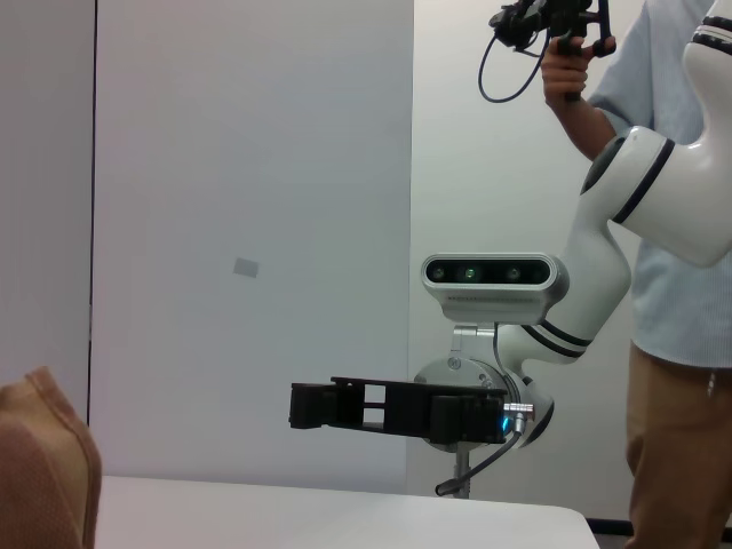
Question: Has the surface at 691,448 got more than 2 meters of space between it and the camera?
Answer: No

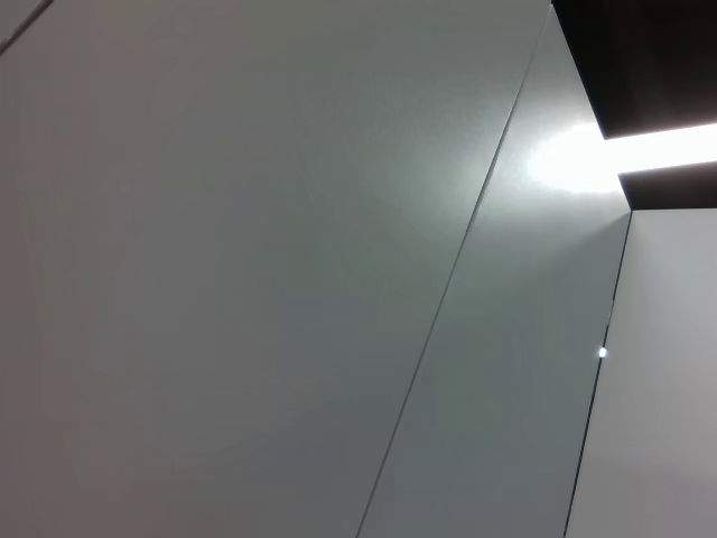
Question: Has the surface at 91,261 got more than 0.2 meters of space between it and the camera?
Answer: Yes

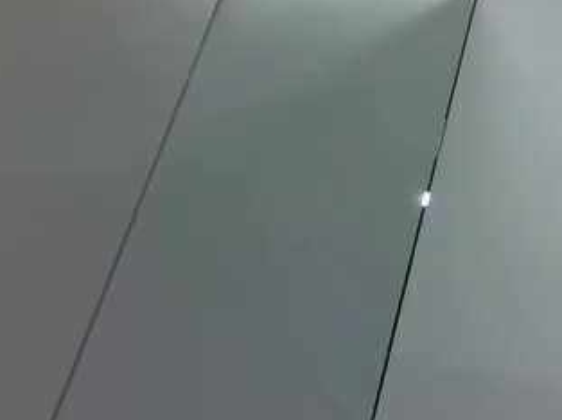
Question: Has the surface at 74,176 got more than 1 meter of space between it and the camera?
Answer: No

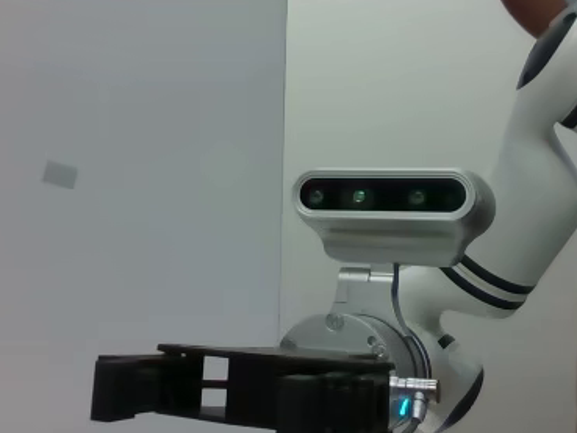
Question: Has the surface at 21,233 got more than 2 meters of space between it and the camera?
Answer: No

